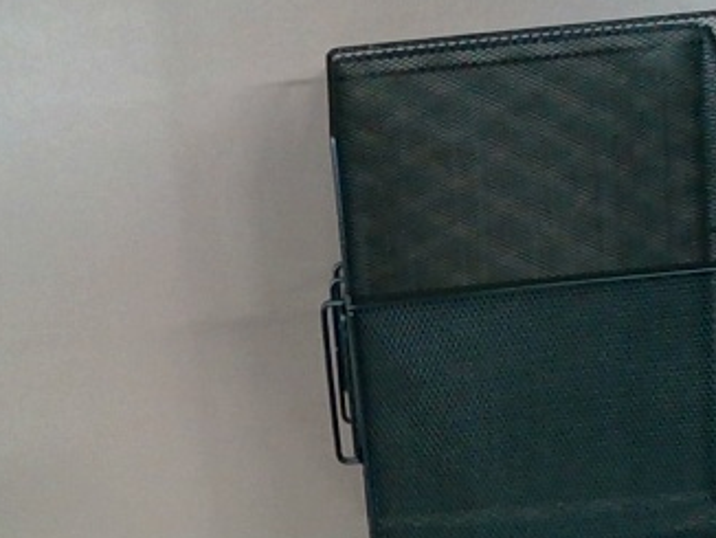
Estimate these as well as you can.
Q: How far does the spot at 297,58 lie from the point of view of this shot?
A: 556 mm
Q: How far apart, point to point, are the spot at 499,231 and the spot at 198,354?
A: 222 mm
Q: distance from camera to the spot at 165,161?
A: 563 mm
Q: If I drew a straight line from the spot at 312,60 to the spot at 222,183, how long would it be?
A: 100 mm
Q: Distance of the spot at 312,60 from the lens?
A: 557 mm
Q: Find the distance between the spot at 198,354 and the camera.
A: 584 mm
